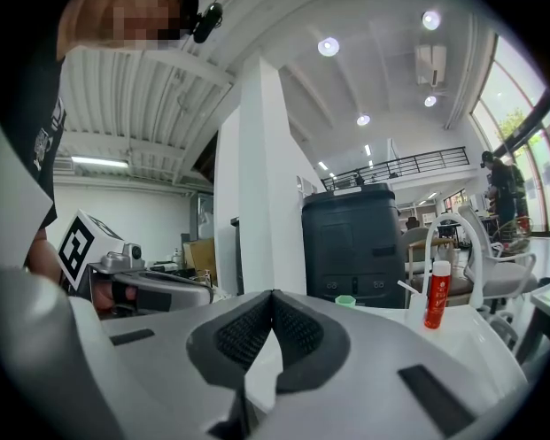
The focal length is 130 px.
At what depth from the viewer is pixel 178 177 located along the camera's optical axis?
106.18 inches

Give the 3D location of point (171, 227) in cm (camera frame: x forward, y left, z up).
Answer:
(287.1, 260.6, -18.4)

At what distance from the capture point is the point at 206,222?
204.3cm

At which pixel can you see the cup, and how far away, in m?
[346, 301], 0.406 m

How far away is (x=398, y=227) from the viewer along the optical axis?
0.519 metres

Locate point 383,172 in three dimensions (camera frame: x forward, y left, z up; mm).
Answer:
(4556, -4504, 2031)

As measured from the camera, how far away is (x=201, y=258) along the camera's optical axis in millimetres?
1286

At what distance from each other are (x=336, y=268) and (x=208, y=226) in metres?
1.998

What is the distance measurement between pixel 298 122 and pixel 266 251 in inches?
236.12

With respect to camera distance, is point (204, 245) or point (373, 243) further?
point (204, 245)

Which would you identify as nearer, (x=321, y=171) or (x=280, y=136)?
(x=280, y=136)

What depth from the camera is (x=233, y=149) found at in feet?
4.988

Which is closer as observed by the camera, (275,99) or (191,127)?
(275,99)

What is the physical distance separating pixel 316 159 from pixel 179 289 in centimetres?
682.2

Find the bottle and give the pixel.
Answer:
(437, 296)

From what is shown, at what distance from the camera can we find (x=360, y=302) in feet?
1.718

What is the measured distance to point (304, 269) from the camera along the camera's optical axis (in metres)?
0.641

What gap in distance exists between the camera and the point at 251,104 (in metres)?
0.655

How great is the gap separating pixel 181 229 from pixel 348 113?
7.053 metres
